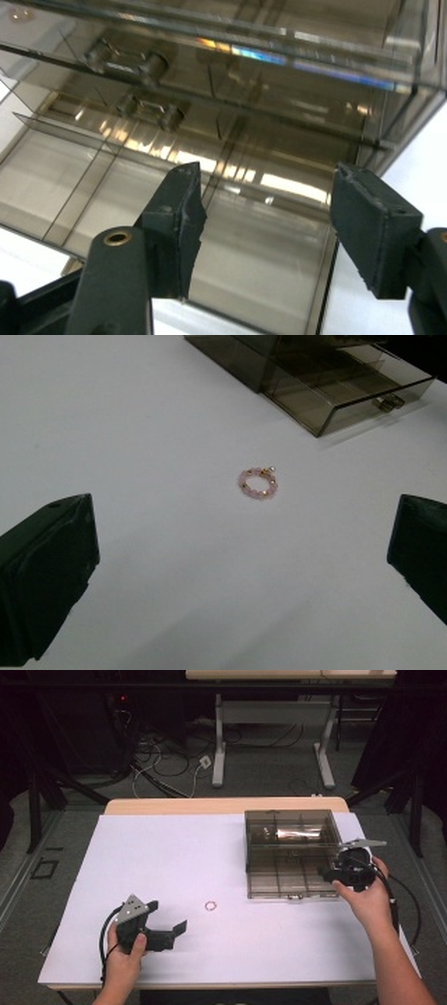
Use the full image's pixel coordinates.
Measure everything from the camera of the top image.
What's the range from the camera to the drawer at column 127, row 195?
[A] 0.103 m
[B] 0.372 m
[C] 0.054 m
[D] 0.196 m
[D] 0.196 m
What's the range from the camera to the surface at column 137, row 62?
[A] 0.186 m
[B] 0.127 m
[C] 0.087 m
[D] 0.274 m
[B] 0.127 m
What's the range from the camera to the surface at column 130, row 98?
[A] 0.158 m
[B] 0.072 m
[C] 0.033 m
[A] 0.158 m
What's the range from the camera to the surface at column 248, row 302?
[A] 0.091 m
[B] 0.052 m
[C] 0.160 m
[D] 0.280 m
[C] 0.160 m
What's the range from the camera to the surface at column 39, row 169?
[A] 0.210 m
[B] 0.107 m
[A] 0.210 m
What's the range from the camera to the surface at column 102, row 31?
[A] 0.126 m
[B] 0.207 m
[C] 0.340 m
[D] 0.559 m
[A] 0.126 m
